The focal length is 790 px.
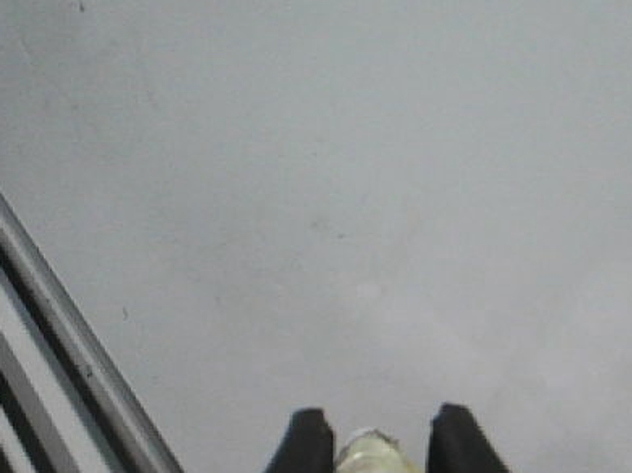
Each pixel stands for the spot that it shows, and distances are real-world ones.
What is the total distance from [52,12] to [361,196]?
0.217 meters

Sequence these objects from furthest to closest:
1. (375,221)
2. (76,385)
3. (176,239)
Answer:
(76,385)
(176,239)
(375,221)

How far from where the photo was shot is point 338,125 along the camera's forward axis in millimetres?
274

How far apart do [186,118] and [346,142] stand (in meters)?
0.089

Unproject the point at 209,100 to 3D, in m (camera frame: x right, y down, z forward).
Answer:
(-0.042, -0.054, 0.322)

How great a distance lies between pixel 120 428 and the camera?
36.3 centimetres

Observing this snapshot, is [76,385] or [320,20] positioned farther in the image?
[76,385]

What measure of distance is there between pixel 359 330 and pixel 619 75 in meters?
0.119

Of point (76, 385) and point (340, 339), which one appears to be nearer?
point (340, 339)

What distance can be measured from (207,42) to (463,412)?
24.6 cm

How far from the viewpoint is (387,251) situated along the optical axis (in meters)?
0.260

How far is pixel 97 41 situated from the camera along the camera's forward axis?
0.375 meters

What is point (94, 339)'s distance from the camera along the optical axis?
1.265 feet

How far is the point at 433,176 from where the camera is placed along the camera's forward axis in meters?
0.247

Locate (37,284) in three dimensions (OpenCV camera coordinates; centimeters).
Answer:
(-13.7, 2.4, 40.9)

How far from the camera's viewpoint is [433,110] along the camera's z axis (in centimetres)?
24.6

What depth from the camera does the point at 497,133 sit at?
0.231m

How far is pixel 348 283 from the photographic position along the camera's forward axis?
272mm

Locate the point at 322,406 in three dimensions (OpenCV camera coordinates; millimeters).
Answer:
(2, 61, 282)

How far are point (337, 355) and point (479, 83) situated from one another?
0.106 metres

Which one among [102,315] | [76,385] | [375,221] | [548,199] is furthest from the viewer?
[76,385]

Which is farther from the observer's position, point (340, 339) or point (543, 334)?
point (340, 339)

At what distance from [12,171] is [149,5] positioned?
0.465 ft
